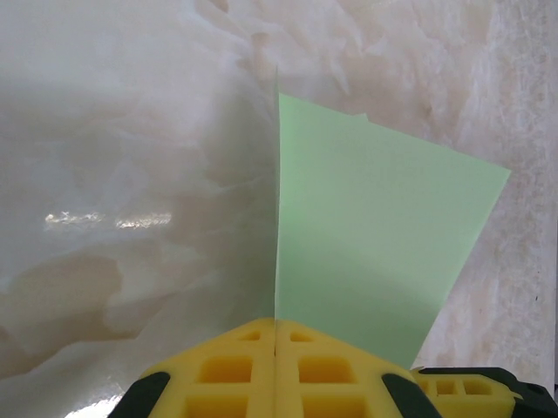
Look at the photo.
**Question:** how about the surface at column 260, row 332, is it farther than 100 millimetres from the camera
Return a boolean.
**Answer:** False

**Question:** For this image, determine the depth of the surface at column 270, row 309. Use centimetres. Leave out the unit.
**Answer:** 13.5

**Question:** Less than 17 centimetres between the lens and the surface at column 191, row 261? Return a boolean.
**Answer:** True

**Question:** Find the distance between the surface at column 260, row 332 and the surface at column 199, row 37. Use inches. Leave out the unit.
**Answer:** 3.7

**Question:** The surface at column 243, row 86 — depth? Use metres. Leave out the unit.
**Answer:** 0.123

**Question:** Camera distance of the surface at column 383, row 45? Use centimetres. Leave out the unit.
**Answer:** 18.0

